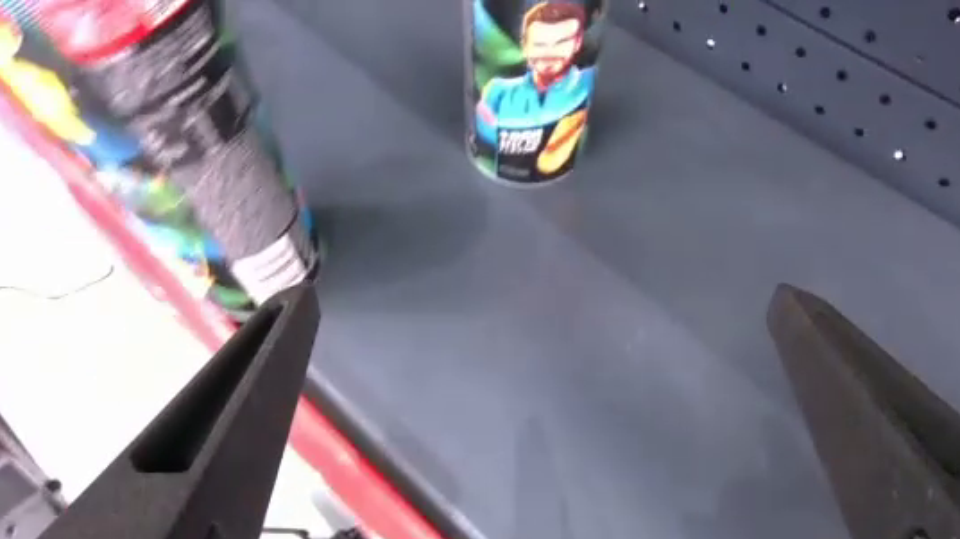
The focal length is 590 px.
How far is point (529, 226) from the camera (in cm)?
30.0
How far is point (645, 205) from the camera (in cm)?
30.8
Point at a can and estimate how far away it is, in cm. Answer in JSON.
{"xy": [531, 36], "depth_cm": 23.5}
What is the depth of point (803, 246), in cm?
29.8
